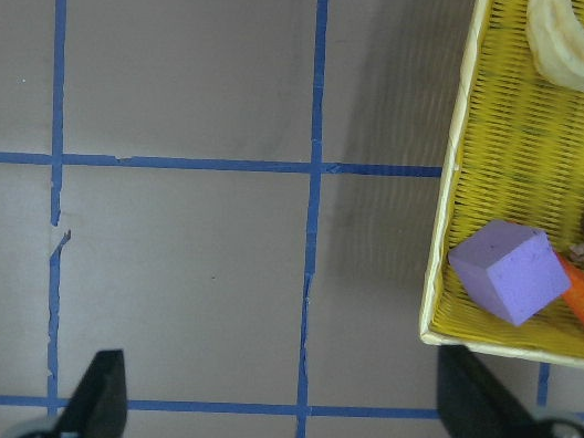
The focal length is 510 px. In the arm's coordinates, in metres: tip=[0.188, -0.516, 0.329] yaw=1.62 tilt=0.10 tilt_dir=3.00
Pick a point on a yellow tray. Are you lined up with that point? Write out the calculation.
Yellow tray: pixel (519, 153)
Going straight down, the gripper lands at: (249, 234)
Error right in the picture ≈ 0.255 m
Error up in the picture ≈ 0.072 m
Picture right, in the arm's axes = (cos(yaw), sin(yaw)) = (cos(1.62), sin(1.62)) = (-0.049, 0.999)
Picture up, in the arm's axes = (-sin(yaw), cos(yaw)) = (-0.999, -0.049)
Move = error right × picture right + error up × picture up = 0.255 × (-0.049, 0.999) + 0.072 × (-0.999, -0.049) = (-0.084, 0.251) m
Target = tip + move = (0.188, -0.516) + (-0.084, 0.251) = (0.104, -0.265) m
Length of the move = √((-0.084)² + 0.251²) = 0.265 m
Lined up (within 0.02 m)? 0.265 ≥ 0.02, so no
